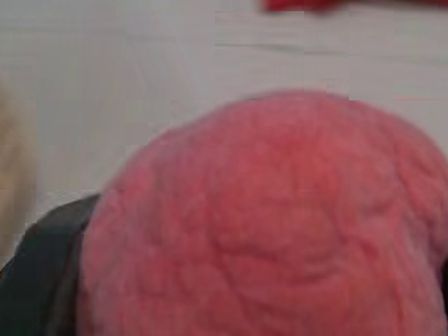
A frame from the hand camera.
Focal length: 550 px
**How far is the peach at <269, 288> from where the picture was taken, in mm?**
58

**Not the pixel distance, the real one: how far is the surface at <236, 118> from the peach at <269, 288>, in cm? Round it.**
2

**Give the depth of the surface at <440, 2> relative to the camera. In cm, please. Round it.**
34

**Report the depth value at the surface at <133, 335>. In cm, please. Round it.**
6

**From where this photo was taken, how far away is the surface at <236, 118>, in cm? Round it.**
7

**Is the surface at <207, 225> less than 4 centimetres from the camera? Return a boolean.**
false

